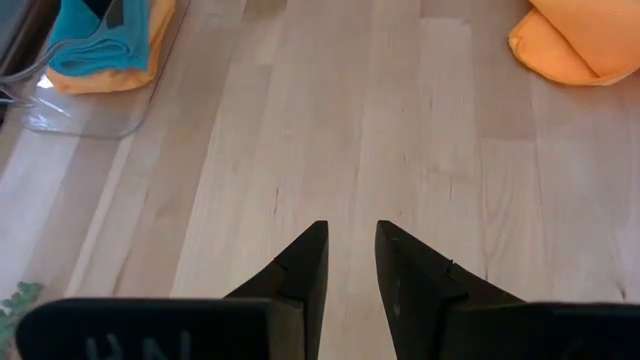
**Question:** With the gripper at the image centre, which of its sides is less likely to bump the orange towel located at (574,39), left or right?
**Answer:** left

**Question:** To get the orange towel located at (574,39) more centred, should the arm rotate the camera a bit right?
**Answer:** yes

